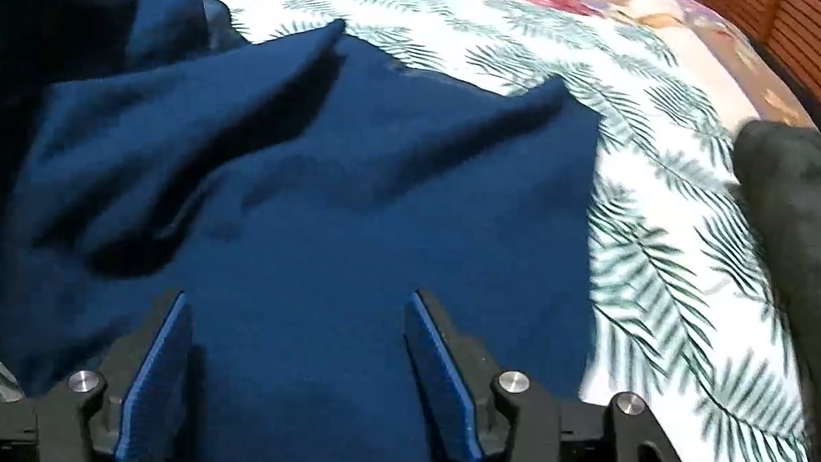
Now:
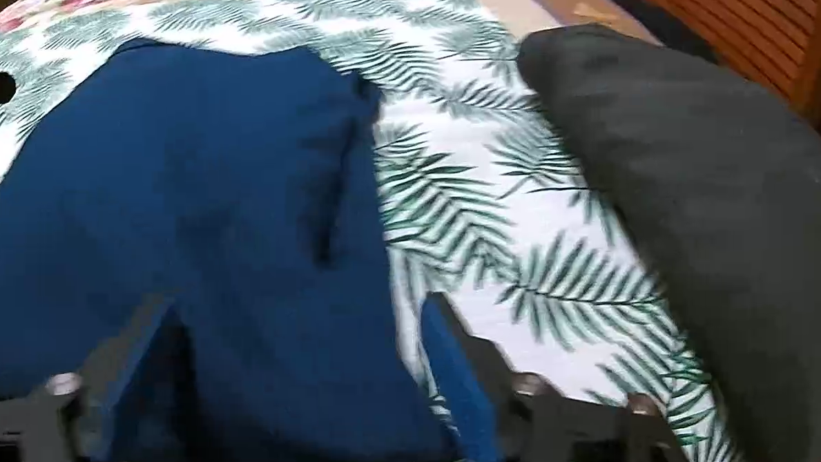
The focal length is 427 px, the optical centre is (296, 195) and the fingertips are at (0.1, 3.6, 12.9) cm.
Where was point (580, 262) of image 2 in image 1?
[760, 385]
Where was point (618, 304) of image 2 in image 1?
[779, 437]
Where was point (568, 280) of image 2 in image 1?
[749, 402]
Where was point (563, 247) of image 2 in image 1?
[750, 365]
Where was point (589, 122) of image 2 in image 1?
[793, 235]
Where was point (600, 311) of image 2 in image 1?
[765, 442]
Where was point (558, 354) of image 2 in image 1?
out of view
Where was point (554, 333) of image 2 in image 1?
[729, 457]
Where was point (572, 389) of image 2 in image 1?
out of view
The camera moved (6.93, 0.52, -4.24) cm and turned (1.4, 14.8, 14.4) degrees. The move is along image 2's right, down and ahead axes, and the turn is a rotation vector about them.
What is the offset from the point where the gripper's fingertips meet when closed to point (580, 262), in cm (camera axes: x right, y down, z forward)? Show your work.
Same point in image 1: (760, 385)
Lens distortion: too large to triangulate
Estimated depth: about 20.4 cm
Right of the camera: about 16.4 cm
Down from the camera: about 3.9 cm
From the fingertips = (right, down, depth) - fingertips = (16.4, 3.9, 20.4) - (0.1, 3.6, 12.9) = (16.3, 0.3, 7.5) cm
Would the fingertips close on that exact spot? no
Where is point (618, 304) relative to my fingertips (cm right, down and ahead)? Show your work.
Same point in image 1: (779, 437)
Lens distortion: too large to triangulate
Estimated depth: about 17.7 cm
Right of the camera: about 17.5 cm
Down from the camera: about 5.9 cm
From the fingertips = (right, down, depth) - fingertips = (17.5, 5.9, 17.7) - (0.1, 3.6, 12.9) = (17.4, 2.3, 4.8) cm
Would the fingertips close on that exact spot? no
